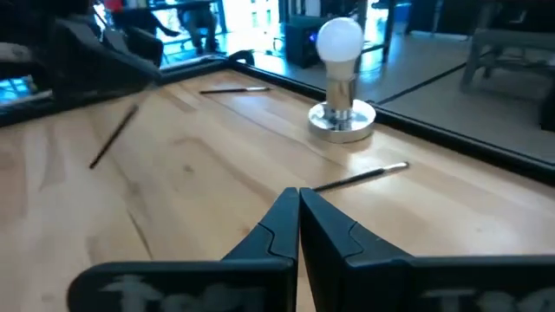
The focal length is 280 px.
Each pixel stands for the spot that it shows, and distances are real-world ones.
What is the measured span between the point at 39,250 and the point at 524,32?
9.861 feet

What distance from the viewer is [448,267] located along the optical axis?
0.115 ft

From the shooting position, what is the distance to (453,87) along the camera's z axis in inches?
104.31

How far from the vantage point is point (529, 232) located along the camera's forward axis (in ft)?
0.774

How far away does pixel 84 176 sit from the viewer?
1.193ft

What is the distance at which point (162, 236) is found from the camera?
26.8 cm

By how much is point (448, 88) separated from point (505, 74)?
0.727 metres

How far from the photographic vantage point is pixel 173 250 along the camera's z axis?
0.252m

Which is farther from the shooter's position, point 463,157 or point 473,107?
point 473,107

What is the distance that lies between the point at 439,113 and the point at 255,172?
231.0 cm

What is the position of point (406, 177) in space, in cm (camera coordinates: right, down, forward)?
(14.5, 2.7, 31.1)

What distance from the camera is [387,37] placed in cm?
355.0

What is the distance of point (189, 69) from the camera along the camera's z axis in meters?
0.699

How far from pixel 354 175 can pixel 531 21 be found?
2759 millimetres

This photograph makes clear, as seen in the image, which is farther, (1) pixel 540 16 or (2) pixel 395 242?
(1) pixel 540 16

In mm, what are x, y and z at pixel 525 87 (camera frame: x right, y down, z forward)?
(2262, -596, 2517)

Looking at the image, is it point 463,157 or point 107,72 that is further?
point 463,157
